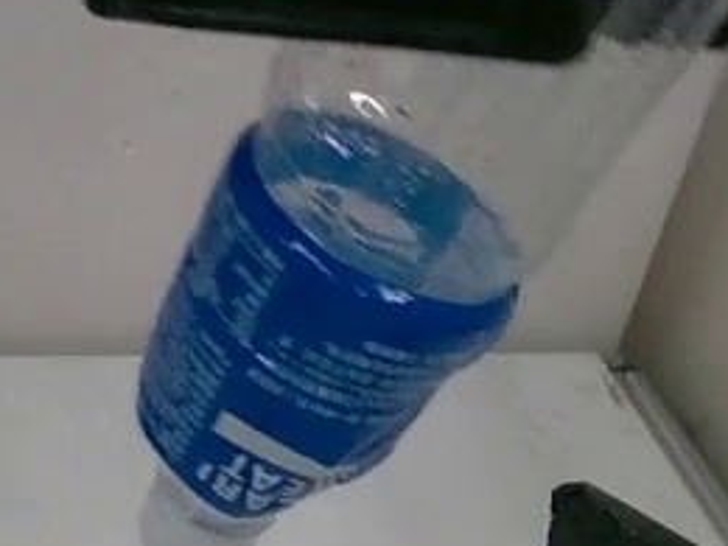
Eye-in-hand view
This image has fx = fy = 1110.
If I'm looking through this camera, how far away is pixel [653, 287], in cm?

Pixel [653, 287] sits about 100.5 centimetres away.

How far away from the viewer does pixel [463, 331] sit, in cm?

Close to 21.9 centimetres.

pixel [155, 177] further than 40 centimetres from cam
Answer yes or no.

Yes.

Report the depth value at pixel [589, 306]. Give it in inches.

Roughly 39.3 inches from the viewpoint.

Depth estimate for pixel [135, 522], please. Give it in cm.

About 71.2 centimetres.

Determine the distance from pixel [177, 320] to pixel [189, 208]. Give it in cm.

58.7 centimetres or so.

